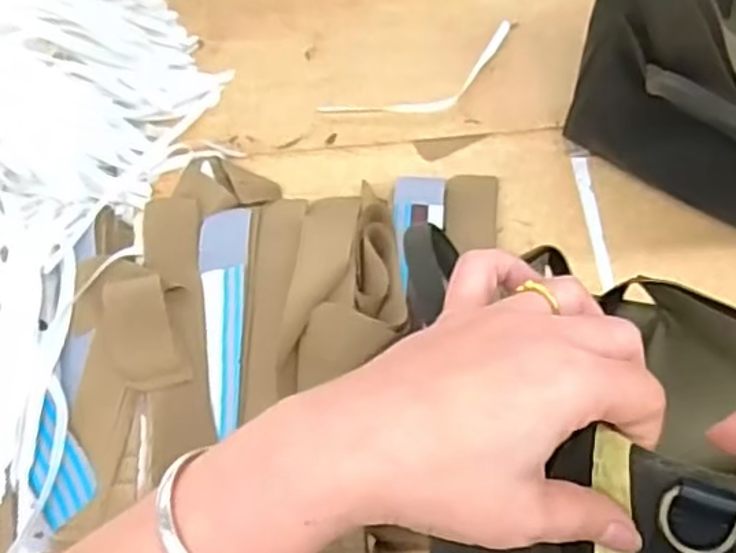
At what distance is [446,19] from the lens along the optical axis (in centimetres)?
72.1

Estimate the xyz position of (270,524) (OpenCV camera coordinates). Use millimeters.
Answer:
(-28, 73, 228)

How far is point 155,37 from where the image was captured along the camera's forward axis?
0.67m

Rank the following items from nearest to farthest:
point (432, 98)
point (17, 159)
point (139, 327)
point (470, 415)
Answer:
point (470, 415), point (139, 327), point (17, 159), point (432, 98)

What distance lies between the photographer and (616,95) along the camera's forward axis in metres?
0.58

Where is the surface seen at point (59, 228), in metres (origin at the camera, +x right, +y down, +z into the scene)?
(-0.243, -0.038, 0.627)

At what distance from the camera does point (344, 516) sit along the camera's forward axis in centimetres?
23.2

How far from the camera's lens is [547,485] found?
25.5cm

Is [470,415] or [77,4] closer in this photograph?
[470,415]

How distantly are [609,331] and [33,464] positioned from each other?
425mm

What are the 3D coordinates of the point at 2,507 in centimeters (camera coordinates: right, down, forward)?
(-24.7, 15.6, 54.1)

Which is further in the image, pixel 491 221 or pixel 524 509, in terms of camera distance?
pixel 491 221

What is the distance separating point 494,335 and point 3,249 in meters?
0.46

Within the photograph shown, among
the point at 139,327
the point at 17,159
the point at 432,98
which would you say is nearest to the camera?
the point at 139,327

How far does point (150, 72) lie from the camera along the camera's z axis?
675mm

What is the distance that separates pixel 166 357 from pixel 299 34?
34.0cm

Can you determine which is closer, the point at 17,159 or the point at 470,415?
the point at 470,415

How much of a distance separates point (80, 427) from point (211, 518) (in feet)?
1.12

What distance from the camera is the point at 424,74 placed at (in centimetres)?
69.7

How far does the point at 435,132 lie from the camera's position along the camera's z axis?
67.4 cm

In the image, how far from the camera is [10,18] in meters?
0.56

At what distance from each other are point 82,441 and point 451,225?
314 millimetres
